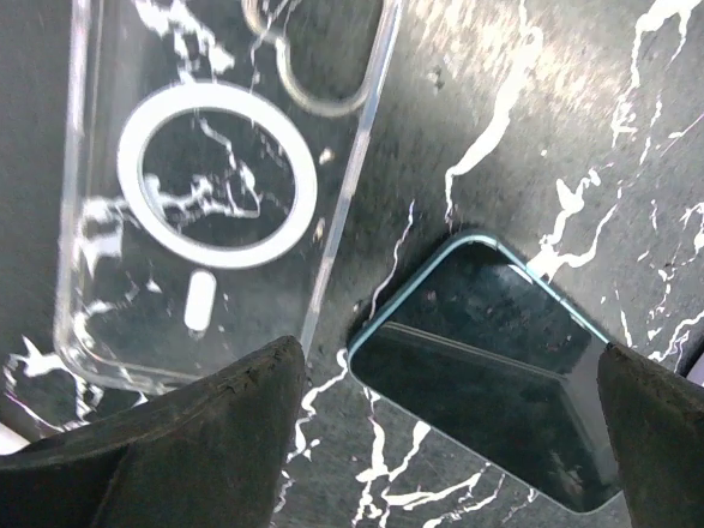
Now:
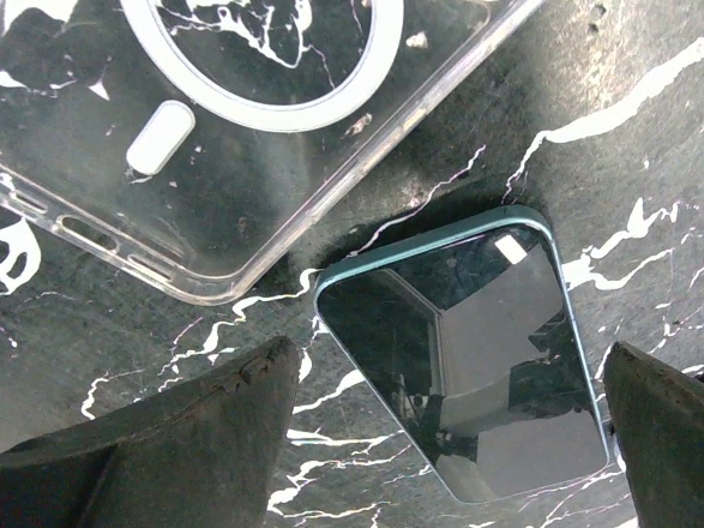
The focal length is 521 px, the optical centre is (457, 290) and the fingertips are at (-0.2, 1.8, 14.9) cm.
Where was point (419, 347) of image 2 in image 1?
[449, 377]
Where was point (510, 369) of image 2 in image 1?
[536, 366]
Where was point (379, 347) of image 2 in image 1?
[419, 389]
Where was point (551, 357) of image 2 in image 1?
[563, 340]
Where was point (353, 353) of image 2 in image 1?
[404, 405]
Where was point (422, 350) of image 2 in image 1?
[454, 378]
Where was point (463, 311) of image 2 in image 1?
[465, 331]
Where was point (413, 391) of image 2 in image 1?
[473, 420]
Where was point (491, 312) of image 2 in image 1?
[487, 323]
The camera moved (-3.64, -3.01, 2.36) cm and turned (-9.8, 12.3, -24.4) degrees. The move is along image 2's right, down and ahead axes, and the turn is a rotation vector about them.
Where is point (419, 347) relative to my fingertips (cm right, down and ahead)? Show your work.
Same point in image 1: (449, 377)
Lens distortion: small
Corrected for the turn = (449, 377) rotated by (9.8, -12.3, 24.4) degrees = (321, 256)
Shift in x = 321 − 419 = -98 px
Pixels from centre = 321 − 457 = -136 px
Depth = (focal length × move right − pixels from centre × move ahead) ÷ shift = (521 × (-3.64) − (-136) × 2.36) ÷ (-98) = (-1896.44 − (-320.96)) ÷ (-98) = -1575.48 ÷ (-98) = 16.1 cm
Right of the camera = (x − centre x) × depth ÷ focal length = (419 − 457) × 16.1 ÷ 521 = -1.2 cm
Down from the camera = (y − centre y) × depth ÷ focal length = (347 − 290) × 16.1 ÷ 521 = 1.8 cm
From the fingertips = (right, down, depth) − fingertips = (-1.2, 1.8, 16.1) − (-0.2, 1.8, 14.9) = (-1.0, 0.0, 1.2) cm
Between the fingers? maybe
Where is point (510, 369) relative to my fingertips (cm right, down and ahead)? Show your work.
Same point in image 1: (536, 366)
Lens distortion: small
Corrected for the turn = (536, 366) rotated by (9.8, -12.3, 24.4) degrees = (407, 280)
Shift in x = 407 − 510 = -103 px
Pixels from centre = 407 − 457 = -50 px
Depth = (focal length × move right − pixels from centre × move ahead) ÷ shift = (521 × (-3.64) − (-50) × 2.36) ÷ (-103) = (-1896.44 − (-118)) ÷ (-103) = -1778.44 ÷ (-103) = 17.3 cm
Right of the camera = (x − centre x) × depth ÷ focal length = (510 − 457) × 17.3 ÷ 521 = 1.8 cm
Down from the camera = (y − centre y) × depth ÷ focal length = (369 − 290) × 17.3 ÷ 521 = 2.6 cm
From the fingertips = (right, down, depth) − fingertips = (1.8, 2.6, 17.3) − (-0.2, 1.8, 14.9) = (2.0, 0.8, 2.4) cm
Between the fingers? no
